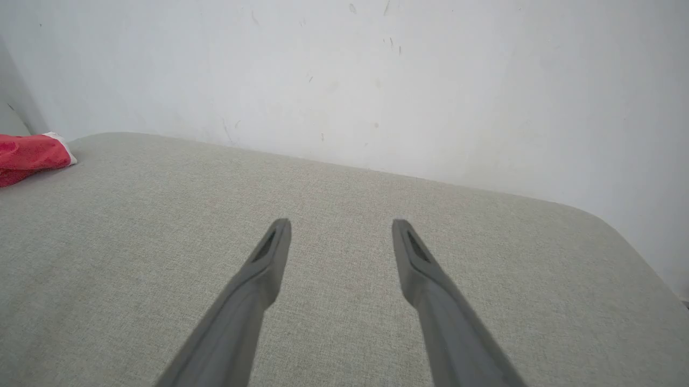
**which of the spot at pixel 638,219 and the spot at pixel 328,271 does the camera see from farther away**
spot at pixel 638,219

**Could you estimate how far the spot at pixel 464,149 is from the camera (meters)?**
0.577

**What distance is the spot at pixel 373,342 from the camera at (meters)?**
0.223

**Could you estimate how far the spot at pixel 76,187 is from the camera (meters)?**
0.370

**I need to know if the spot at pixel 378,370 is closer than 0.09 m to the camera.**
no

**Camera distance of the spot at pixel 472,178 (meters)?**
0.609

